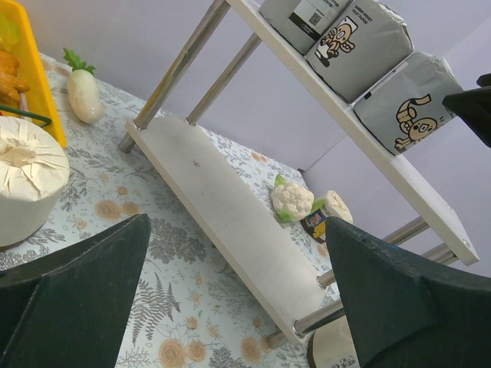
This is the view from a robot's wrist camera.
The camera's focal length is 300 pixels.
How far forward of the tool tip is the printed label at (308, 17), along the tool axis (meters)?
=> 0.376
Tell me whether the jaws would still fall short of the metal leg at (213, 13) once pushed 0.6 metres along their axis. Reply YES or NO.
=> NO
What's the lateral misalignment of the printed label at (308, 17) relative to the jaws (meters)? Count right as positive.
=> 0.096
